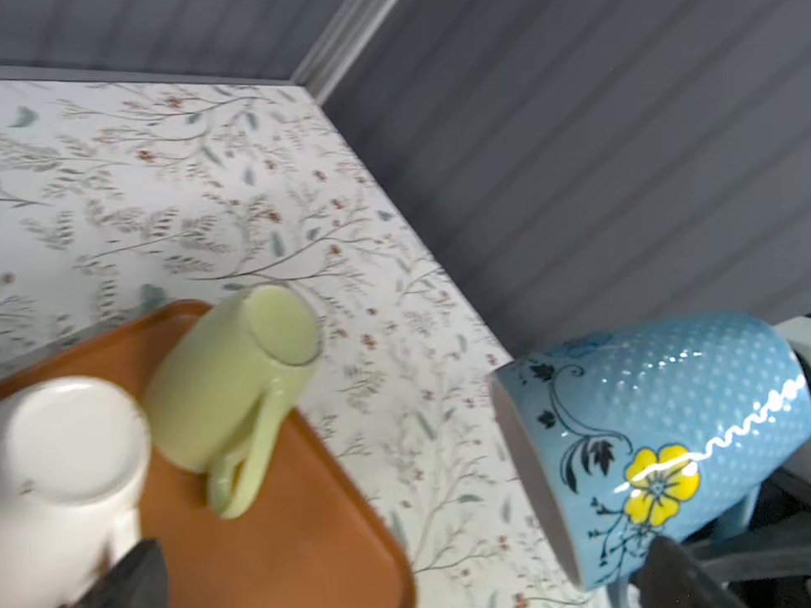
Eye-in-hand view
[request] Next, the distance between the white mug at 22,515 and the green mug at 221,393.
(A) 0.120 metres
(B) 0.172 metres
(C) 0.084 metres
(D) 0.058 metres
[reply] A
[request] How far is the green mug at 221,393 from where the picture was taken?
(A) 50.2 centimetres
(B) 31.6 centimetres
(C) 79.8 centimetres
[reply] B
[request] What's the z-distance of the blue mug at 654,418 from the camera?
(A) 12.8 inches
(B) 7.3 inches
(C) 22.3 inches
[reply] B
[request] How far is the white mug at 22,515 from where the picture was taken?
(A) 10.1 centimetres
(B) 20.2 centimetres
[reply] B
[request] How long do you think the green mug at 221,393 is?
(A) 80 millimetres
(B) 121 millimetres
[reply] B
